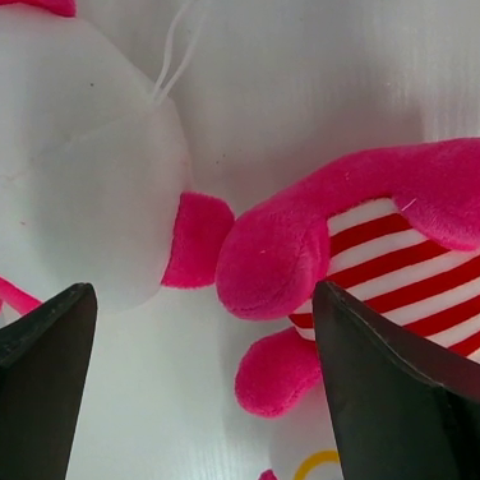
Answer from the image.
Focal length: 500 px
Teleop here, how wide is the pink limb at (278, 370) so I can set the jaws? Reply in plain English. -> The span of the pink limb at (278, 370) from edge to edge is 37 mm.
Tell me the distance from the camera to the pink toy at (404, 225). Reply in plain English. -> The depth of the pink toy at (404, 225) is 171 mm.
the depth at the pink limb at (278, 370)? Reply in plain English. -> The estimated depth of the pink limb at (278, 370) from the camera is 194 mm.
